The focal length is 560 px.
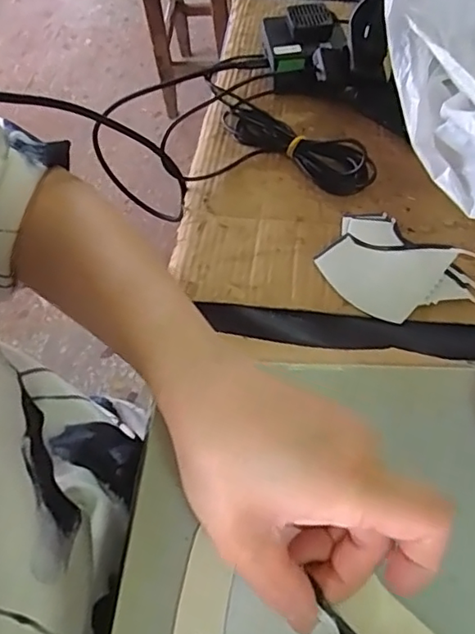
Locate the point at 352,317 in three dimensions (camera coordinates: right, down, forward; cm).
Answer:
(8.3, -0.2, 40.0)

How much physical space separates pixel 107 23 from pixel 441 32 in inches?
71.62

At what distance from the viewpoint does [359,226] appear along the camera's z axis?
435 mm

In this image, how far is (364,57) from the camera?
463 mm

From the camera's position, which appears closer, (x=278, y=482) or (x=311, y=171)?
(x=278, y=482)

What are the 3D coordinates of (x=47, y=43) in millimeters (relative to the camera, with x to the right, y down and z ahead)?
(-621, -895, 1725)

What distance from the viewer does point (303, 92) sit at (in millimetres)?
513

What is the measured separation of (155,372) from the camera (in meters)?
0.270

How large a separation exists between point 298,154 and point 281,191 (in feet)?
0.117

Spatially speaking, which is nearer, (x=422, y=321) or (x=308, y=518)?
(x=308, y=518)

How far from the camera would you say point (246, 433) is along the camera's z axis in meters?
0.246

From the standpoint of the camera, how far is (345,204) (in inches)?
17.61

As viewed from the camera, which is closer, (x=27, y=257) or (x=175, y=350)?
(x=175, y=350)

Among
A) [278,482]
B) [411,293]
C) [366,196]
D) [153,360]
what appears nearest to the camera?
[278,482]

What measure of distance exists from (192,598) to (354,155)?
328 mm

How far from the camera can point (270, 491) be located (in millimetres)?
242

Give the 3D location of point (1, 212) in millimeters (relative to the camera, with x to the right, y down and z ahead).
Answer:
(-135, -62, 327)

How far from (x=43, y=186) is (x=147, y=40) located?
5.536 feet

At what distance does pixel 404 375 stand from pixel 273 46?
0.332m

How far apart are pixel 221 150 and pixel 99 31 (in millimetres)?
1637

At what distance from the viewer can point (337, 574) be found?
10.74 inches

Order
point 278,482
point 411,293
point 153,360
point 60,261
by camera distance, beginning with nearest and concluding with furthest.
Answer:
point 278,482 → point 153,360 → point 60,261 → point 411,293

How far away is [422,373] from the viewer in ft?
1.094
